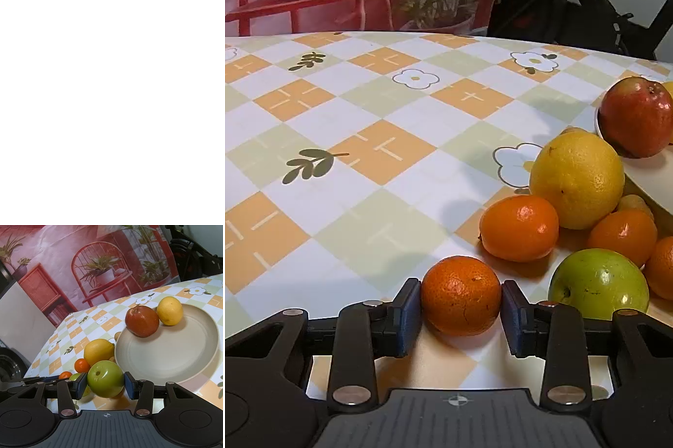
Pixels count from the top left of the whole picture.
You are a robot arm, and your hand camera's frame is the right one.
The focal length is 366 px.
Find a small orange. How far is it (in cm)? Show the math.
Position in the image: (460, 294)
Opposite edges: (461, 255), (461, 337)
Span in pixels = 337 - 255 = 82 px
Actual span ≈ 3.3 cm
Depth = focal length · actual span / span in pixels = 366 · 3.3 / 82 = 14.7 cm
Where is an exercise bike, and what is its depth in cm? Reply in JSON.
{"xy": [594, 18], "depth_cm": 108.0}
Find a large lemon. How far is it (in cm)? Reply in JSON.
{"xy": [576, 178], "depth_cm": 18.2}
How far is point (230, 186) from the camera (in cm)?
20.3
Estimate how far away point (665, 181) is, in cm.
25.6
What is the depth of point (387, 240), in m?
0.19
